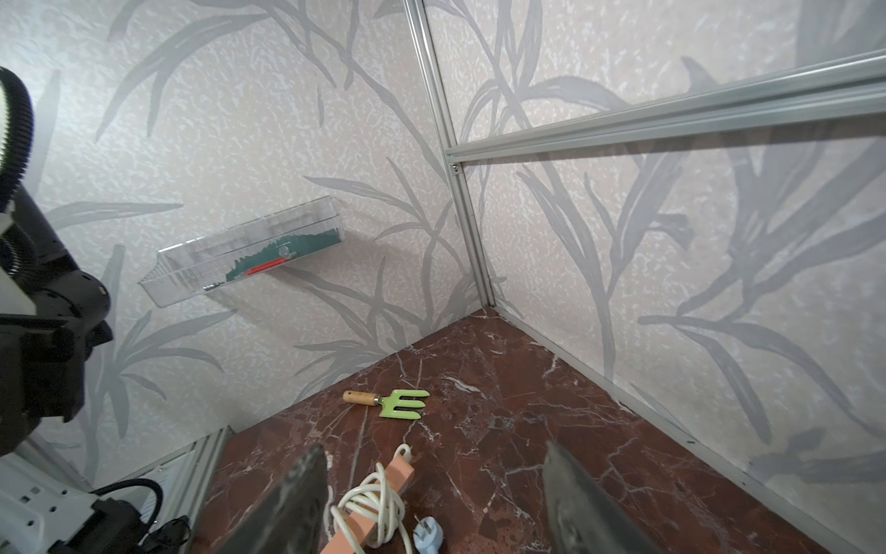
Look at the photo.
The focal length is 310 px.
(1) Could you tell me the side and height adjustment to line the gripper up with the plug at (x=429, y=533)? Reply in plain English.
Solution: To center the plug at (x=429, y=533) on the tool axis, the gripper moves 6 mm to the left and 355 mm down.
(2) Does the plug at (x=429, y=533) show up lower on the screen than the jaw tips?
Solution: Yes.
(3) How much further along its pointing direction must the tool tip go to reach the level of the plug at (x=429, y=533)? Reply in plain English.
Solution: The approach depth from the fingertips to the plug at (x=429, y=533) is about 154 mm.
